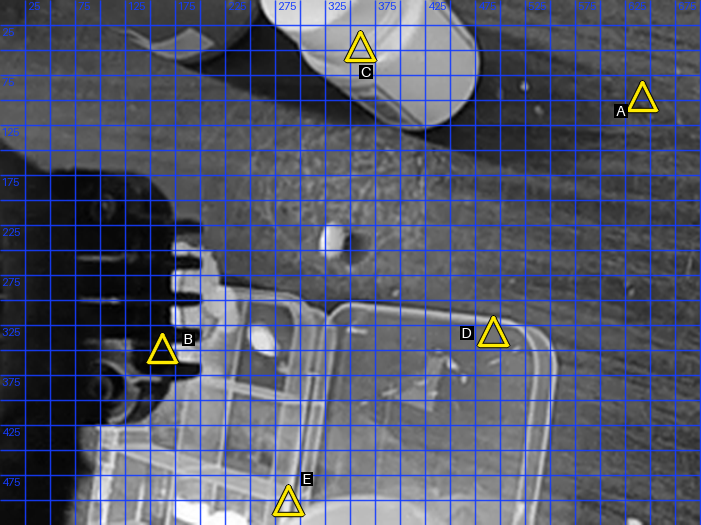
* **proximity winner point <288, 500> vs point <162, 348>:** point <162, 348>
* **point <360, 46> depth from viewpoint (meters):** 0.17
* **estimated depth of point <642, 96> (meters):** 0.18
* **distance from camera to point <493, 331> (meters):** 0.19
